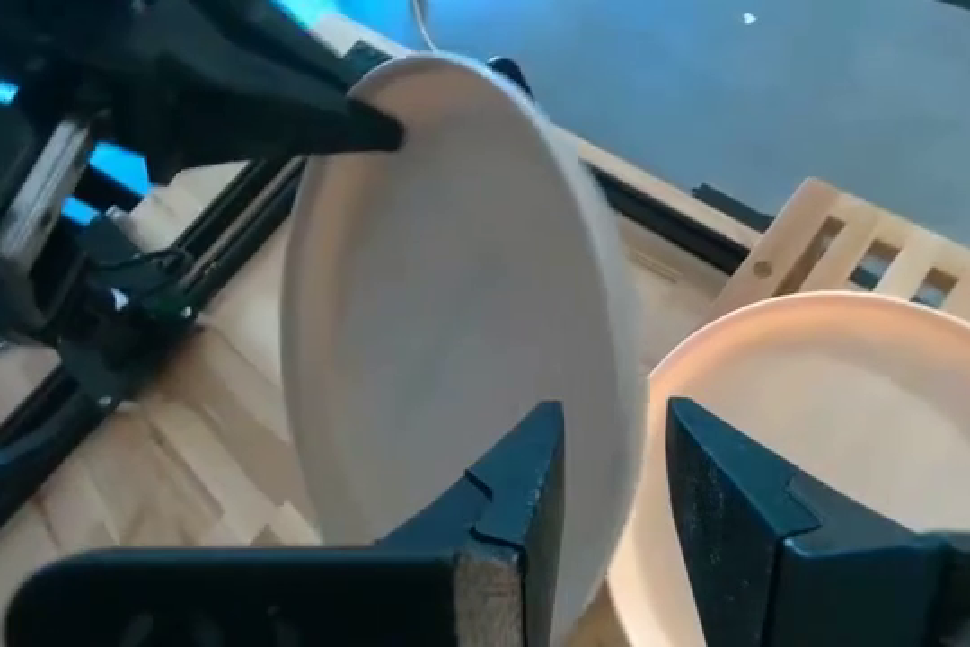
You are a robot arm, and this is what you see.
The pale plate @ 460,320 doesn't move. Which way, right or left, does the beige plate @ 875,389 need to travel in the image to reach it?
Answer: Left.
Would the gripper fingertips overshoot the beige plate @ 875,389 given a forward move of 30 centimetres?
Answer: Yep.
